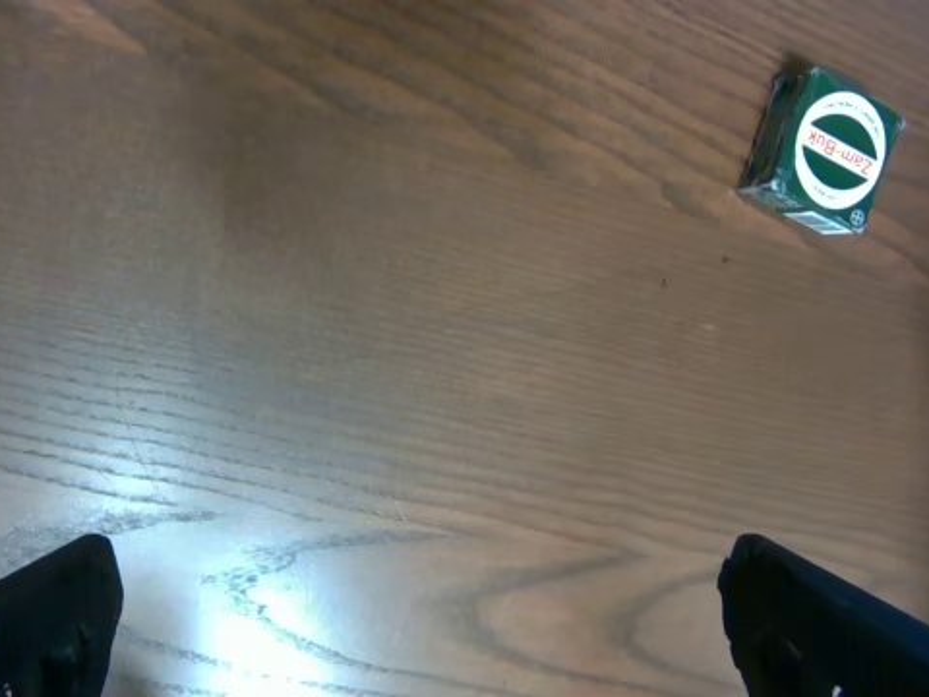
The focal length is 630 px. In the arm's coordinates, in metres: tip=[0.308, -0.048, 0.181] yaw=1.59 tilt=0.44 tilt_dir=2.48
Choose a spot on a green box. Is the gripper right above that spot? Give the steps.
Green box: at (829, 132)
Going straight down, the gripper lands at: (289, 377)
Error right in the picture ~ 0.259 m
Error up in the picture ~ 0.118 m
Picture right, in the arm's axes = (cos(yaw), sin(yaw)) = (cos(1.59), sin(1.59)) = (-0.019, 1.000)
Picture up, in the arm's axes = (-sin(yaw), cos(yaw)) = (-1.000, -0.019)
Move = error right * picture right + error up * picture up = 0.259 * (-0.019, 1.000) + 0.118 * (-1.000, -0.019) = (-0.123, 0.257) m
Target = tip + move = (0.308, -0.048) + (-0.123, 0.257) = (0.185, 0.209) m
Length of the move = sqrt((-0.123)**2 + 0.257**2) = 0.285 m
Lined up (within 0.02 m)? 0.285 >= 0.02, so no
